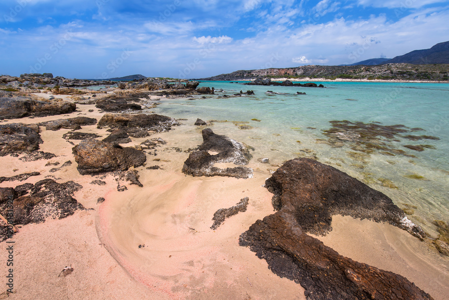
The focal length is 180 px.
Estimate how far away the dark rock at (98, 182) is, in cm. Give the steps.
Endpoints: (91, 181), (106, 183)
Actual size ≈ 33.4 cm
Apparent size = √((106 - 91)² + (183 - 181)²) = 15 px
Distance = focal length × actual size / apparent size = 180 × 33.4 / 15 = 400.8 cm
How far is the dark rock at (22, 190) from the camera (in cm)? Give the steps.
Endpoints: (14, 191), (34, 185)
Actual size ≈ 39.9 cm
Apparent size = √((34 - 14)² + (191 - 185)²) = 21 px
Distance = focal length × actual size / apparent size = 180 × 39.9 / 21 = 342.0 cm
